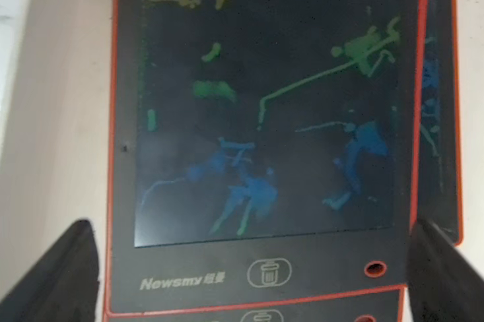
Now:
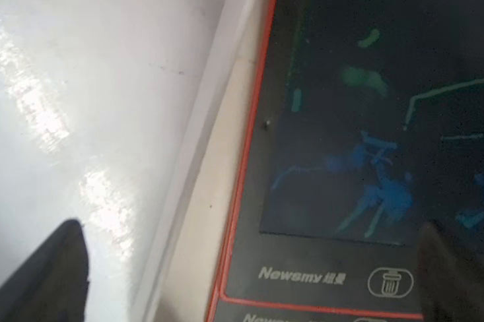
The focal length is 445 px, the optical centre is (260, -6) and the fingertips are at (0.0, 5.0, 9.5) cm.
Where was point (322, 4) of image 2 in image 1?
[162, 28]
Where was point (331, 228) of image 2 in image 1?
[203, 232]
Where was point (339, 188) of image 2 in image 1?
[205, 193]
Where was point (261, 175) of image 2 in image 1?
[129, 194]
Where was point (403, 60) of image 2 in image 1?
[247, 66]
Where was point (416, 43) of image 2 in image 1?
[257, 49]
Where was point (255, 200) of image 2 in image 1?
[126, 219]
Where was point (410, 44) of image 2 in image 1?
[251, 51]
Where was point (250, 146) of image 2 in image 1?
[113, 169]
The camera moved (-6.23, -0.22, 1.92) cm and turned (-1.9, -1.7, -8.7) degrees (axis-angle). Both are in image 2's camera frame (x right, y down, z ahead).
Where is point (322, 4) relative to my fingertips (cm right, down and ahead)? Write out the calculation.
Same point in image 1: (162, 28)
Lens distortion: small
Without the rotation = (162, 28) rotated by (1.9, 1.7, 8.7) degrees = (173, -1)
Parallax in x = 173 − 322 = -149 px
Pixels from centre = 173 − 260 = -87 px
Depth = (focal length × move right − pixels from centre × move ahead) / parallax = (445 × (-6.23) − (-87) × 1.92) / (-149) = (-2772.35 − (-167.04)) / (-149) = -2605.31 / (-149) = 17.5 cm
Right of the camera = (x − centre x) × depth / focal length = (322 − 260) × 17.5 / 445 = 2.4 cm
Down from the camera = (y − centre y) × depth / focal length = (4 − (-6)) × 17.5 / 445 = 0.4 cm
Offset = (right, down, depth) − fingertips = (2.4, 0.4, 17.5) − (0.0, 5.0, 9.5) = (2.4, -4.6, 8.0) cm
Between the fingers? no
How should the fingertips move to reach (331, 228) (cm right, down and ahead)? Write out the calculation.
Same point in image 1: (203, 232)
Lens distortion: small
Without the rotation = (203, 232) rotated by (1.9, 1.7, 8.7) degrees = (184, 202)
Parallax in x = 184 − 331 = -147 px
Pixels from centre = 184 − 260 = -76 px
Depth = (focal length × move right − pixels from centre × move ahead) / parallax = (445 × (-6.23) − (-76) × 1.92) / (-147) = (-2772.35 − (-145.92)) / (-147) = -2626.43 / (-147) = 17.9 cm
Right of the camera ≈ 2.8 cm
Down from the camera ≈ 8.8 cm
Offset = (right, down, depth) − fingertips = (2.8, 8.8, 17.9) − (0.0, 5.0, 9.5) = (2.8, 3.8, 8.4) cm
Between the fingers? no
